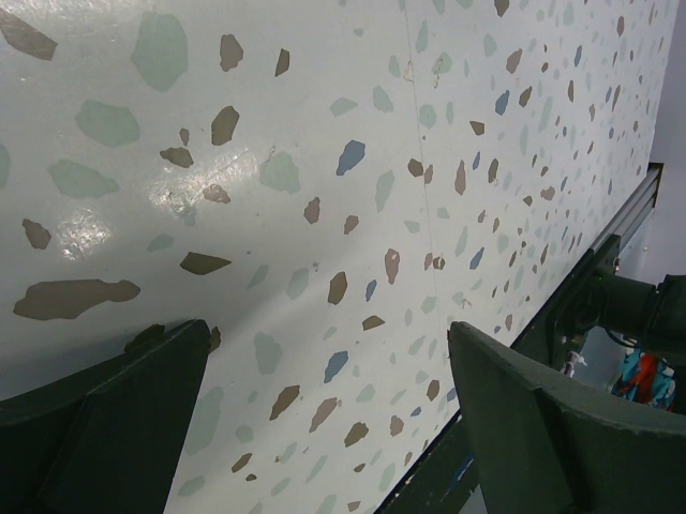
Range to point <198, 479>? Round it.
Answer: I'd estimate 17 cm.
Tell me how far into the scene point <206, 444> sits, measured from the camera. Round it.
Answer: It's 17 cm away.
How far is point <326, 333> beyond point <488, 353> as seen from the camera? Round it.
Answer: It's 9 cm deeper.
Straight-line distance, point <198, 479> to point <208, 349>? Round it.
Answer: Best guess: 6 cm.
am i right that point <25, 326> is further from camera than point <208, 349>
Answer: No
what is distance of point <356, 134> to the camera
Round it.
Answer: Estimated at 18 cm.
